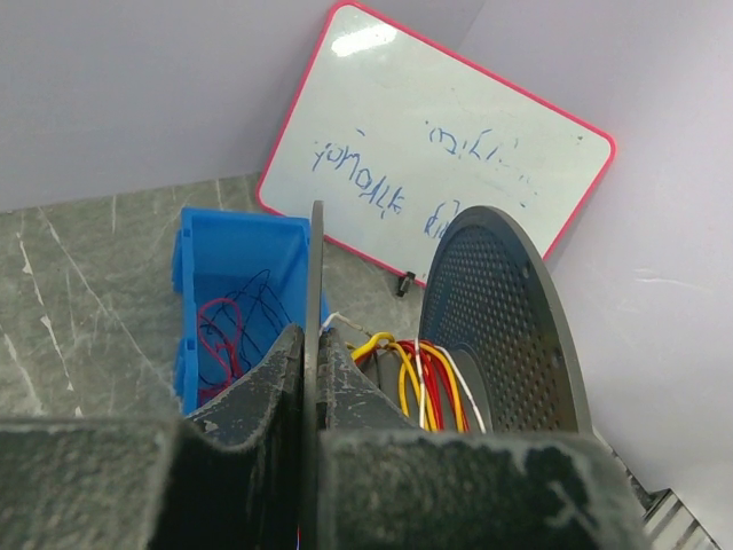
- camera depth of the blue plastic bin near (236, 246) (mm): 597
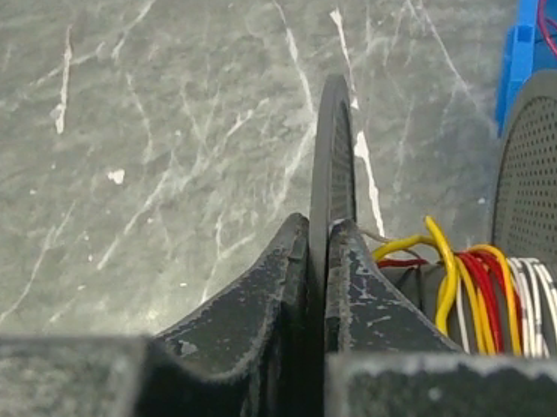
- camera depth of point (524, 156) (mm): 188
